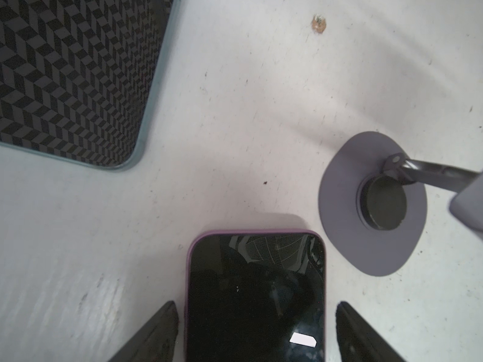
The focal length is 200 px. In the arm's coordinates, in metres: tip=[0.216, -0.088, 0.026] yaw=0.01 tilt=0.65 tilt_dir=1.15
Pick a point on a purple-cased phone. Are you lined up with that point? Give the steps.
Purple-cased phone: pixel (256, 297)
Spot straight below the gripper: (242, 300)
Gap right in the image: about 0.007 m
Gap up in the image: about 0.001 m
Image right, in the arm's axes = (cos(yaw), sin(yaw)) = (cos(0.01), sin(0.01)) = (1.000, 0.010)
Image up, in the arm's axes = (-sin(yaw), cos(yaw)) = (-0.010, 1.000)
Move = gap right * image right + gap up * image up = 0.007 * (1.000, 0.010) + 0.001 * (-0.010, 1.000) = (0.007, 0.001) m
New position = tip + move = (0.216, -0.088) + (0.007, 0.001) = (0.223, -0.087) m
Length of the move = sqrt(0.007^2 + 0.001^2) = 0.007 m
Lined up (within 0.02 m)? 0.007 < 0.02, so yes
